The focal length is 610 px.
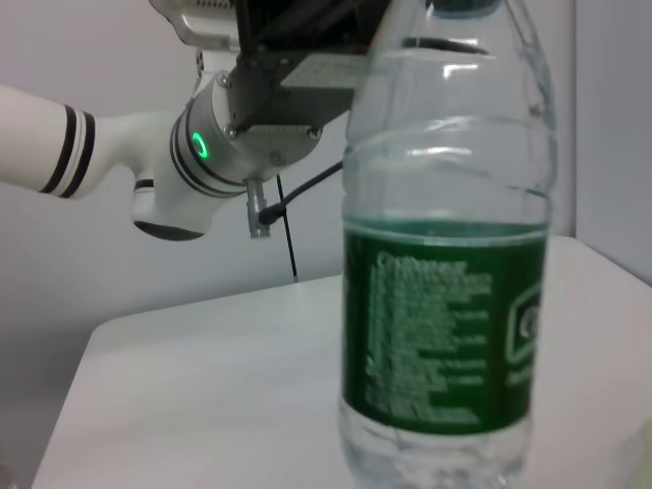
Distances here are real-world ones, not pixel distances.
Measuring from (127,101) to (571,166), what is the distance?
51.4 cm

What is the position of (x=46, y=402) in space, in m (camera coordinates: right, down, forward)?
(-0.347, 0.190, 0.754)

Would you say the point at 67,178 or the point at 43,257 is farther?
the point at 43,257

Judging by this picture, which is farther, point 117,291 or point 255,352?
point 117,291

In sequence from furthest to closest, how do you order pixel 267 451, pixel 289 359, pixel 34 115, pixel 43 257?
pixel 43 257, pixel 289 359, pixel 267 451, pixel 34 115

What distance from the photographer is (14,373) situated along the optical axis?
73.1 cm

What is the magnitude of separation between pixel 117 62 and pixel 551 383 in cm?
51.2

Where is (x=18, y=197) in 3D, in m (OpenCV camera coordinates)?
(-0.333, -0.052, 0.660)

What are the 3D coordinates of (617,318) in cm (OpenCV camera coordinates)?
(27.1, 6.9, 59.3)

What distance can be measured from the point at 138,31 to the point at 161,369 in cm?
33.7

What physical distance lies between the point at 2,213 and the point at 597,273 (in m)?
0.64

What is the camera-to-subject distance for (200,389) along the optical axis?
567mm

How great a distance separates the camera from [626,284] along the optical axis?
650 mm

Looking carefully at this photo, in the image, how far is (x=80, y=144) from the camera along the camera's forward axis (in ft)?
1.23

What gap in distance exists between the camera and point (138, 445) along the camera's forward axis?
1.655 feet

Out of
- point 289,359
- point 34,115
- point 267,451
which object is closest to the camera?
point 34,115

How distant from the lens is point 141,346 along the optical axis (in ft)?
2.14

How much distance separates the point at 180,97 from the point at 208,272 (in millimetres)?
207

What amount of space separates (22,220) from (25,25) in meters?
0.20

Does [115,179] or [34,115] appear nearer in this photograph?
[34,115]

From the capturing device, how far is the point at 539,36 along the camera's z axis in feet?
2.24

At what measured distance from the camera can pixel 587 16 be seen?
659 mm

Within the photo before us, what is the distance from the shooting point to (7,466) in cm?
77.3
